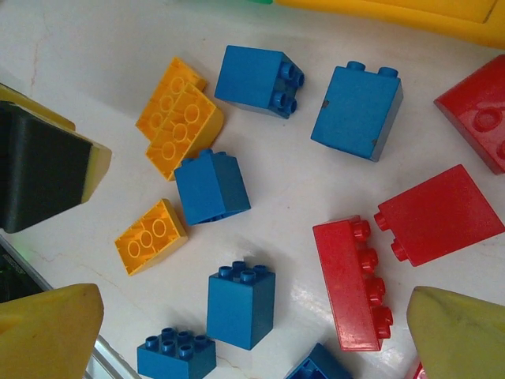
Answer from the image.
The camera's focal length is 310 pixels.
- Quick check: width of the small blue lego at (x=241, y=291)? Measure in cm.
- Approx. 4.2 centimetres.
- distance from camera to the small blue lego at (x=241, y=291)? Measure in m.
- Approx. 0.180 metres.
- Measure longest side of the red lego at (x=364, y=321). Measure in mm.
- Approx. 63 millimetres.
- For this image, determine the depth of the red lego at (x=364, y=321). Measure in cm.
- Approx. 14.8 centimetres.
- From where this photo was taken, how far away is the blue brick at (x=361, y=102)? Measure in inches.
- Approx. 5.8 inches.
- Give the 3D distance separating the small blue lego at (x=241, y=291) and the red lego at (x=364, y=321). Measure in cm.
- Approx. 6.8 centimetres.
